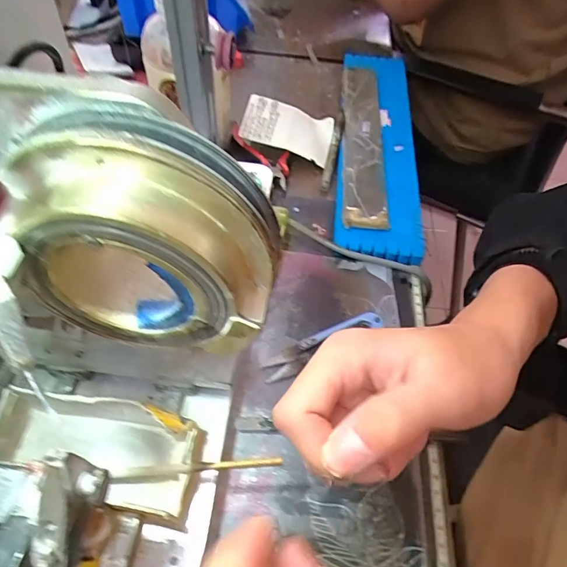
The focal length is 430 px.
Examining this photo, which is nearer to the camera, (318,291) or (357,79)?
(318,291)

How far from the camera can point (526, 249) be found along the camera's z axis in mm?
277

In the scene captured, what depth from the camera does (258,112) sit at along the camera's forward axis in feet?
1.502

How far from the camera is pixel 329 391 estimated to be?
0.175 metres

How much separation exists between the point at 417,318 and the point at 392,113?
25.4cm

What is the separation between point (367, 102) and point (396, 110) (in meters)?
0.035

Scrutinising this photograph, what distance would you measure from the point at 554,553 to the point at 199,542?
285 millimetres

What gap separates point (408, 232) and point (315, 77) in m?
0.261

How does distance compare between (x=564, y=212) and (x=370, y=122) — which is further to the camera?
(x=370, y=122)

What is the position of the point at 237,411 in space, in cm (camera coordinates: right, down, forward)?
(-3.3, 9.1, 30.5)

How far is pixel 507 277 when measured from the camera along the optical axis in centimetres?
25.6

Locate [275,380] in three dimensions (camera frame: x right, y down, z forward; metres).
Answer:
(-0.006, 0.073, 0.320)

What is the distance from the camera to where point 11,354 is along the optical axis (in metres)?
0.145

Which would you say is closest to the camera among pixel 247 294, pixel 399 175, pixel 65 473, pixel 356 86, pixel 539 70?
pixel 65 473

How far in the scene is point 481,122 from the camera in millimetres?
700

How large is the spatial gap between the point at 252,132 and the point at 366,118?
136 mm

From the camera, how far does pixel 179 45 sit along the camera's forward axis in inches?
11.65

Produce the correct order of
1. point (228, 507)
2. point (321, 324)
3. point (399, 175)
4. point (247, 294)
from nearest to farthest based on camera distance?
point (247, 294), point (228, 507), point (321, 324), point (399, 175)

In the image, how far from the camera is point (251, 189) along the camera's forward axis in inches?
6.93

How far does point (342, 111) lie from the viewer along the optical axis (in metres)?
0.478

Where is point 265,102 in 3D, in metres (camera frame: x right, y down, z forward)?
(-0.019, -0.196, 0.467)

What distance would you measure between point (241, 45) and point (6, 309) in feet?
1.841
